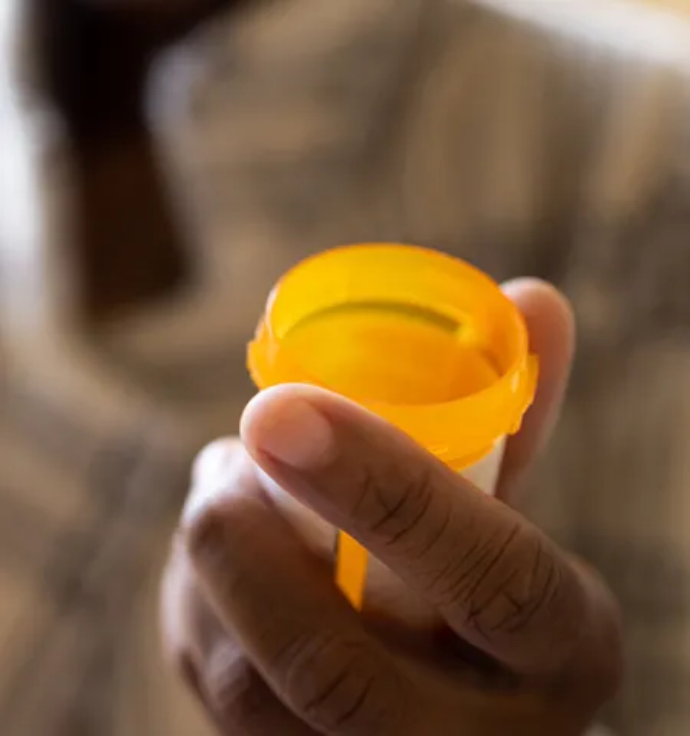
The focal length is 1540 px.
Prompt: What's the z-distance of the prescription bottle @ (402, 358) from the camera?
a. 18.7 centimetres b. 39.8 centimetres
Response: a

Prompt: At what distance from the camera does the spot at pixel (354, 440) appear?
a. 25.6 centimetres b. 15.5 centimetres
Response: b

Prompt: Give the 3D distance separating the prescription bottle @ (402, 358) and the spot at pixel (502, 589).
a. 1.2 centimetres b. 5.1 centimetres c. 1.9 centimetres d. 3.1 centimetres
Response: d

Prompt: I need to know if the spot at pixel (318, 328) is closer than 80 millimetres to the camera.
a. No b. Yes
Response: a

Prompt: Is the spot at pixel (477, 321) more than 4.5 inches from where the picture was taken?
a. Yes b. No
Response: a

